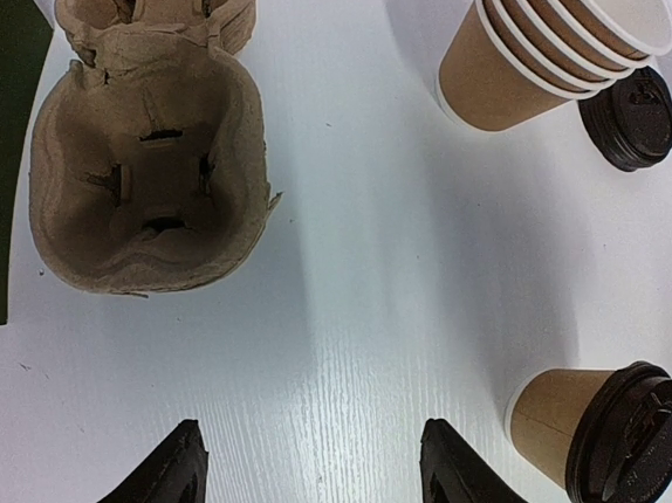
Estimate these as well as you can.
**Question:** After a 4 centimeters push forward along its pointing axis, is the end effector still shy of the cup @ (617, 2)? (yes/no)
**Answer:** yes

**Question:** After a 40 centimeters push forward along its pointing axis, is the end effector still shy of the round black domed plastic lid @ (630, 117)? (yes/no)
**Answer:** no

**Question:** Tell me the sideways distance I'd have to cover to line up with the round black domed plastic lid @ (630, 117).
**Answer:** 24.2 centimeters to the right.

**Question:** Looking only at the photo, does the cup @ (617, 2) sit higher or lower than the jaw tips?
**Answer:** In the photo, the cup @ (617, 2) appears higher than the jaw tips.

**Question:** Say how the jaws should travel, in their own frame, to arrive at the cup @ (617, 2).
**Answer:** The gripper should go 12.2 centimeters to the right, 12.6 centimeters up and 7.9 centimeters forward.

